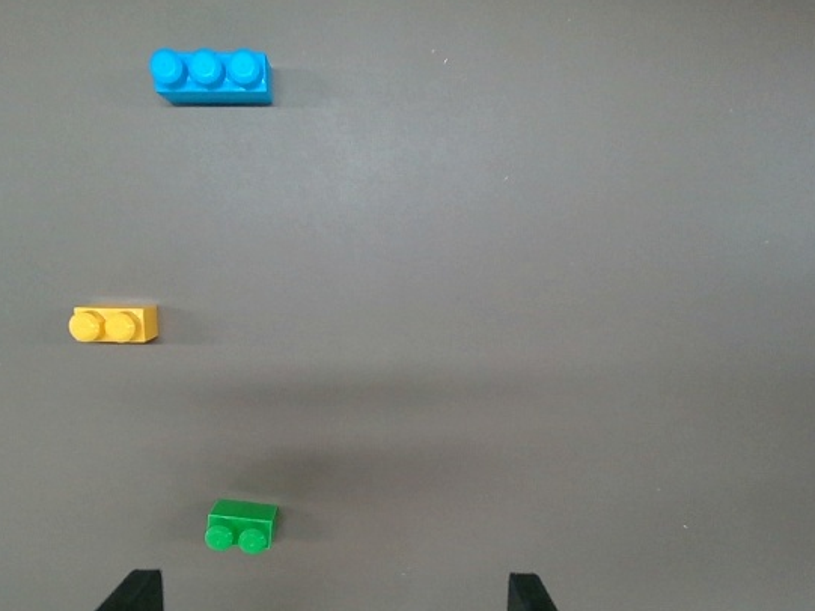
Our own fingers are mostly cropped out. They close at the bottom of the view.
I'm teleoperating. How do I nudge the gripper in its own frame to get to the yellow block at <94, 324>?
Left: 23.8 cm, then up: 6.7 cm, then forward: 35.5 cm.
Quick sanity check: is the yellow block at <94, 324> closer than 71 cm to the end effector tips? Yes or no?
Yes.
